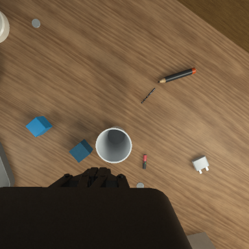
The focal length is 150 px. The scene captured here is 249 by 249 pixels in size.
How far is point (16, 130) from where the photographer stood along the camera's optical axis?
1.424ft

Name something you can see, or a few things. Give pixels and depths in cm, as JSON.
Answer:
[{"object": "marker", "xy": [178, 75], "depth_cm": 39.9}, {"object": "block", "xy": [81, 150], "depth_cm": 40.0}, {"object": "cube", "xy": [39, 126], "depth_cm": 39.3}, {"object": "charger", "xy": [200, 163], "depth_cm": 43.7}, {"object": "coin", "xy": [140, 185], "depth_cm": 45.7}, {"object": "battery", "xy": [144, 161], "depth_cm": 43.8}]

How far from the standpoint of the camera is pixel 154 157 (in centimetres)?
44.7

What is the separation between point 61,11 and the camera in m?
0.392

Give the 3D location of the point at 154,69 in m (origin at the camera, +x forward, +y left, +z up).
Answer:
(0.413, -0.087, 0.158)

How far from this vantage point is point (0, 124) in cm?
43.1

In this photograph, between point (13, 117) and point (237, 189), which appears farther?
point (237, 189)

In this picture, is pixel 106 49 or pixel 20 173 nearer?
pixel 106 49

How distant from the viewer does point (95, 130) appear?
43.5cm

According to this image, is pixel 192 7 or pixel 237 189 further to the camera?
pixel 192 7

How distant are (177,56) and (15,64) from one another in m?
0.458

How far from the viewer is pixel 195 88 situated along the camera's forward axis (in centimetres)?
42.0

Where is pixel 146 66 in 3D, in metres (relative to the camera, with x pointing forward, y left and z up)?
(0.412, -0.064, 0.165)

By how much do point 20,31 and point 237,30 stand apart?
160.2 cm

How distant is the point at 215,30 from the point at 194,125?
0.270 meters

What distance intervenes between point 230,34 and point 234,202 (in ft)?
4.566

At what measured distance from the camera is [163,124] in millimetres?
434

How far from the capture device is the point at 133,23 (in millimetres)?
397
